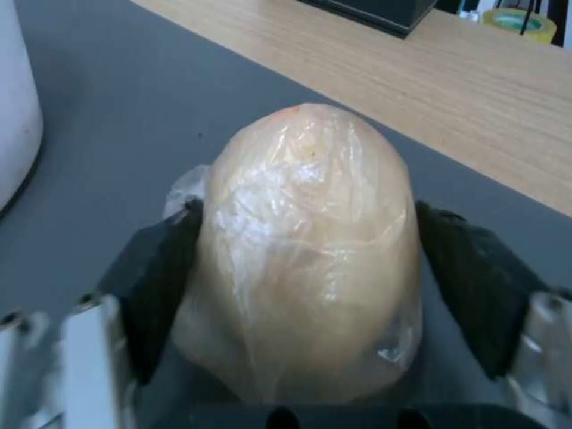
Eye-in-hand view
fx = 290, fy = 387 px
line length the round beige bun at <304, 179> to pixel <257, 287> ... 32 mm
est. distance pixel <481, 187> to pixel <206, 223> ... 152 mm
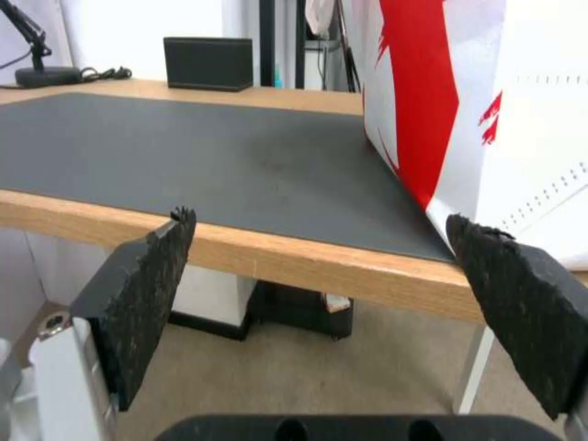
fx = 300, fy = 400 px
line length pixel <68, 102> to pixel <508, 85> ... 736 mm
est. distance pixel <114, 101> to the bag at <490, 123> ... 684 mm
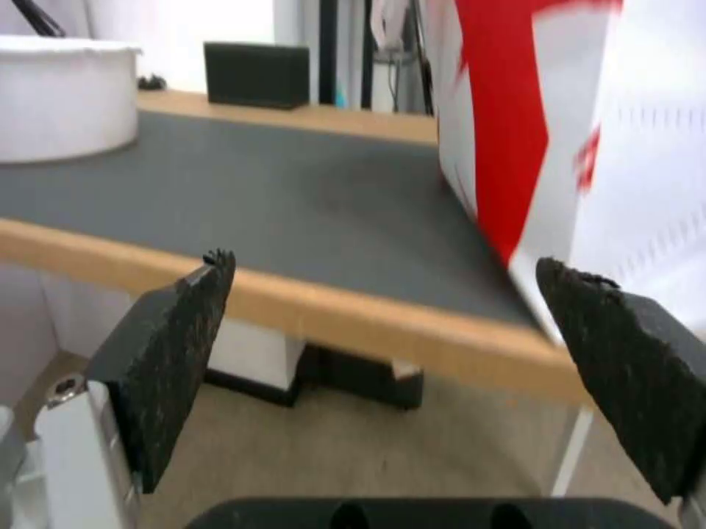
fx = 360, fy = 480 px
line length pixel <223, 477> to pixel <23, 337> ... 929 mm
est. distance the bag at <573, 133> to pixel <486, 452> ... 1196 mm
